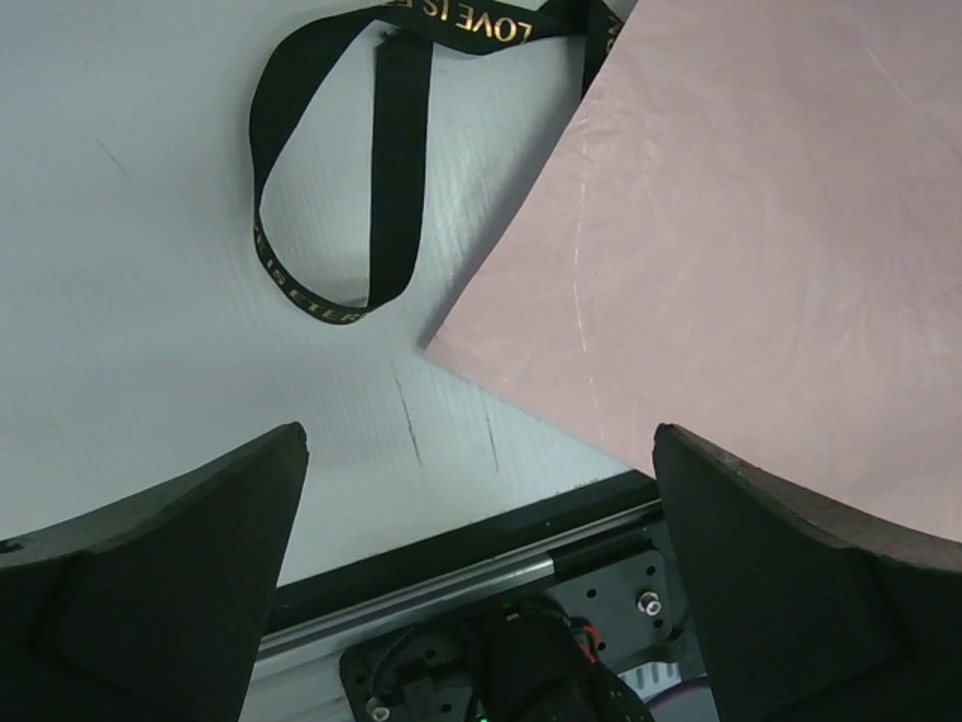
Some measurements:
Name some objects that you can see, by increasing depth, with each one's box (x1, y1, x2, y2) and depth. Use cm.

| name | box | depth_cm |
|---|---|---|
| black ribbon | [250, 0, 622, 325] | 24.0 |
| pink paper sheet | [428, 0, 962, 540] | 30.8 |

